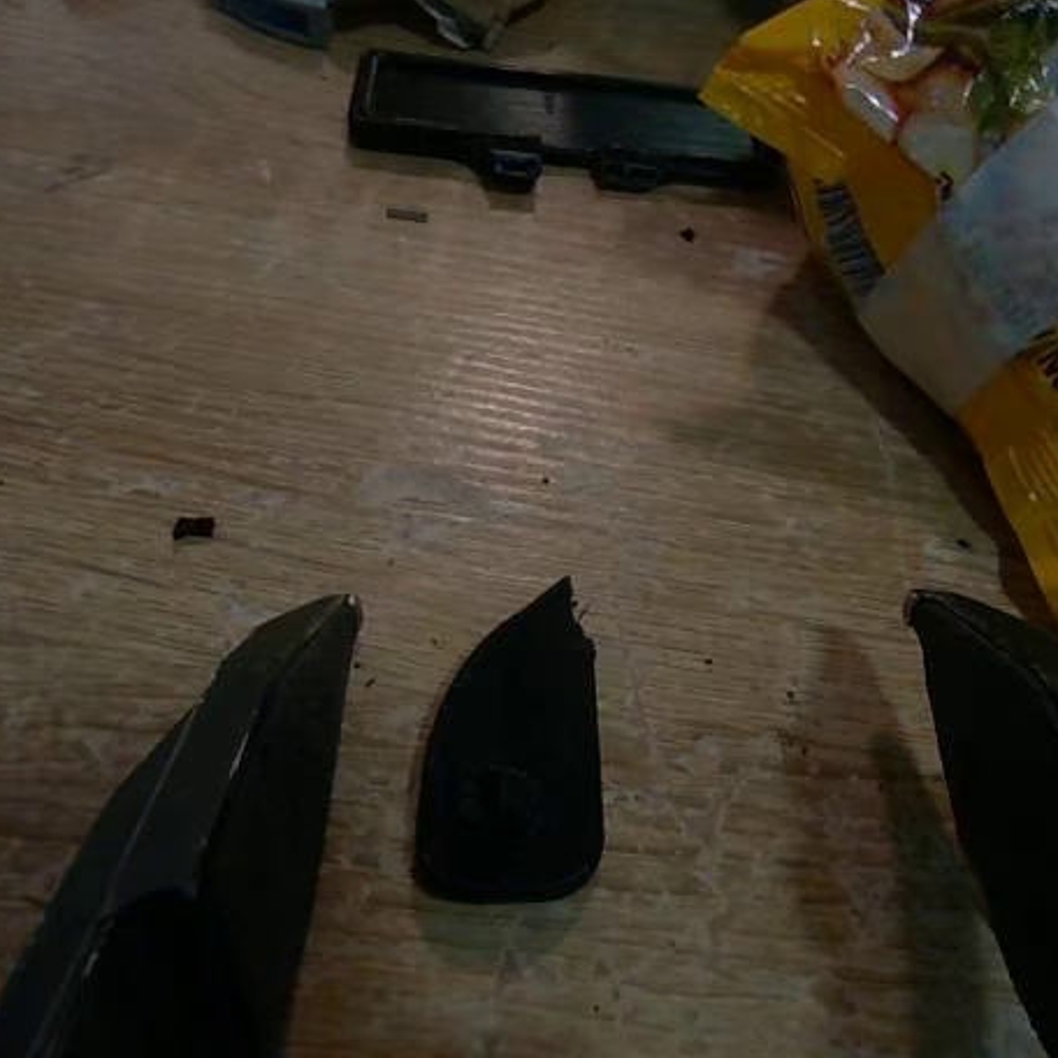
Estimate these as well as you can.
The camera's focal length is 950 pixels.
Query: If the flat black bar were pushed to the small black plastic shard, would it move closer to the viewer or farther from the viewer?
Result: closer
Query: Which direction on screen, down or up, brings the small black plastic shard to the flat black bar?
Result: up
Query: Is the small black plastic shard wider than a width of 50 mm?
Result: no
